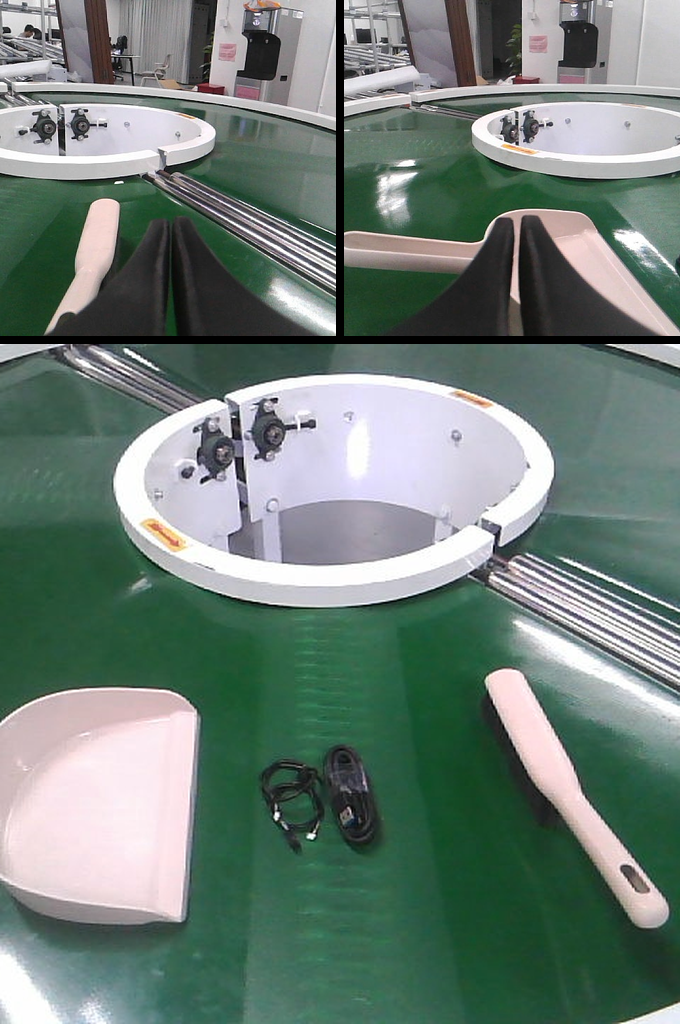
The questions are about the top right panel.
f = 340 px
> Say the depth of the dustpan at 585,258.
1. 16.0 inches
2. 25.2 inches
1
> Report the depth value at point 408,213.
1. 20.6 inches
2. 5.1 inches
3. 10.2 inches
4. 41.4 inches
1
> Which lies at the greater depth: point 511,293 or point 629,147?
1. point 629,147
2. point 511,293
1
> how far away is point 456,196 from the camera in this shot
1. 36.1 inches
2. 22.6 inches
2
